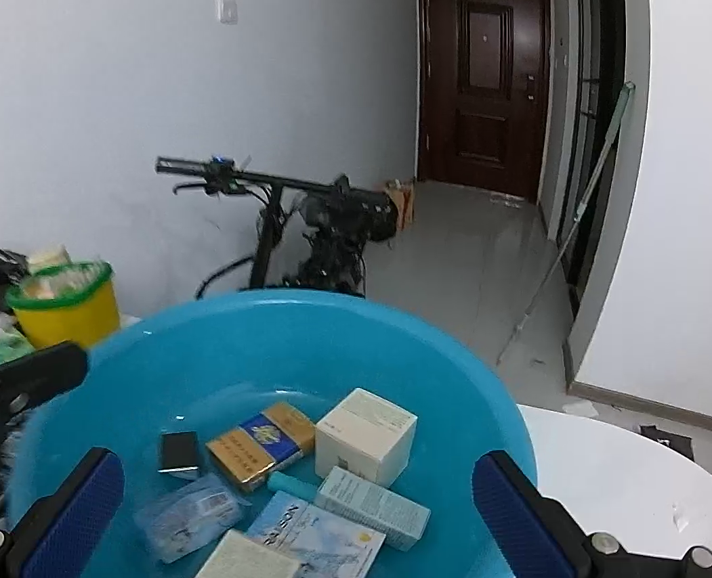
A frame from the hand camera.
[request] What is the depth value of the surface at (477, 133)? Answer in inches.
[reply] About 141.6 in.
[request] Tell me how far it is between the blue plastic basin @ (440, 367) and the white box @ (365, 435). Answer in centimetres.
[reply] roughly 8.2 cm
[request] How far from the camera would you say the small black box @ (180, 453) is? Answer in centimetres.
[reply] Close to 28.7 cm.
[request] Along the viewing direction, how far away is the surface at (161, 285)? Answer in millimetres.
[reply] 1030 mm from the camera.
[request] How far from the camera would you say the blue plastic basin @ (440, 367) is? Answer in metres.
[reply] 0.322 m.
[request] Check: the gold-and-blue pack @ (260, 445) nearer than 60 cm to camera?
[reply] Yes.
